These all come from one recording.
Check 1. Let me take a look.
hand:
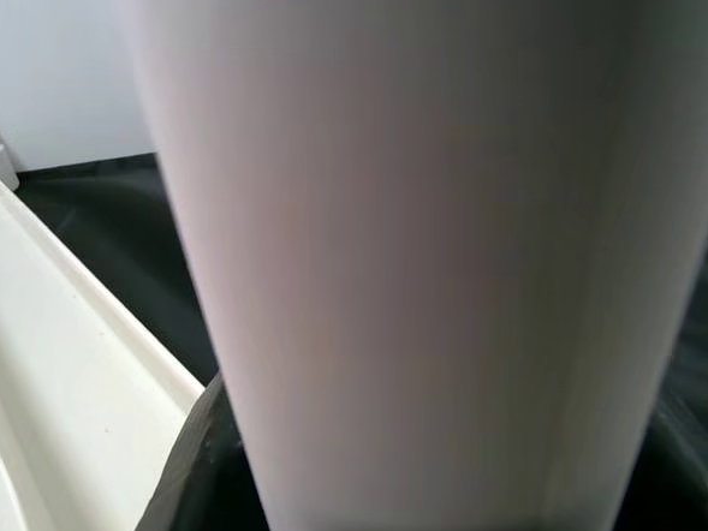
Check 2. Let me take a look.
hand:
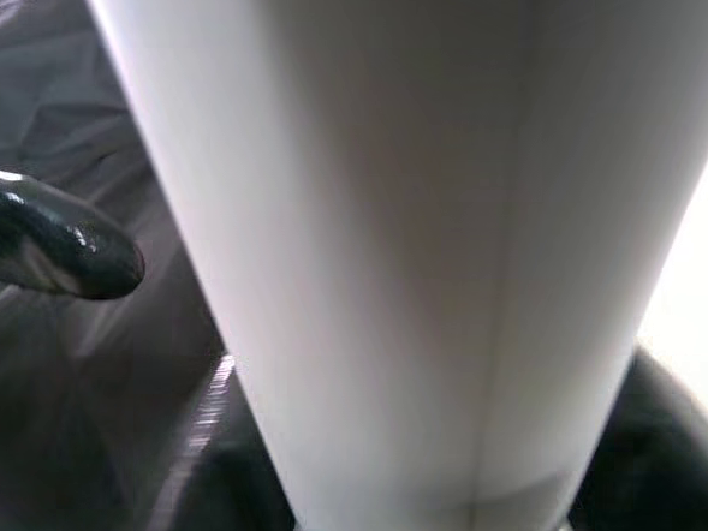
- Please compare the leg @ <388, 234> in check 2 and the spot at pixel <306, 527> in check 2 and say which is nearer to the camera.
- The leg @ <388, 234> in check 2.
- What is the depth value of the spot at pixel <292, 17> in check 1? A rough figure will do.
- Around 4 centimeters.
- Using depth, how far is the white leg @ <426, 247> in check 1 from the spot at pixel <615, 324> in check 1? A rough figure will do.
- Around 4 centimeters.
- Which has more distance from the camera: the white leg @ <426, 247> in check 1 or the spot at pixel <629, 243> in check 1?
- The spot at pixel <629, 243> in check 1.
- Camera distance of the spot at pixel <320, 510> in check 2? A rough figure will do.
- Around 6 centimeters.
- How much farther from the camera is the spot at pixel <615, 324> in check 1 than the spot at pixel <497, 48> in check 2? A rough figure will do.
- 3 centimeters.
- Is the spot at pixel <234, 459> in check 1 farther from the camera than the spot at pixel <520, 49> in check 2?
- Yes.
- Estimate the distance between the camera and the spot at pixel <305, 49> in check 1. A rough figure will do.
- Around 4 centimeters.
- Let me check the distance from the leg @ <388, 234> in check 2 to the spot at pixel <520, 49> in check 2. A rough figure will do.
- Around 2 centimeters.
